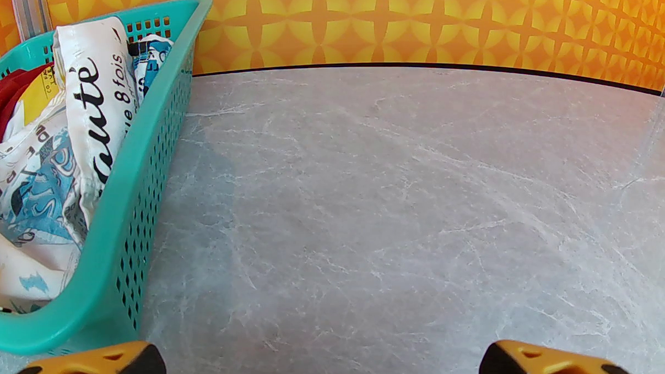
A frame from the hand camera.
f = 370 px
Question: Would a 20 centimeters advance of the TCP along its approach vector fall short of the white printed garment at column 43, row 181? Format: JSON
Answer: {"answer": false}

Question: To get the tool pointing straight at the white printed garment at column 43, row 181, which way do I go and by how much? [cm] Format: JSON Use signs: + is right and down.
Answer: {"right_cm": -14.8, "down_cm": -0.3}

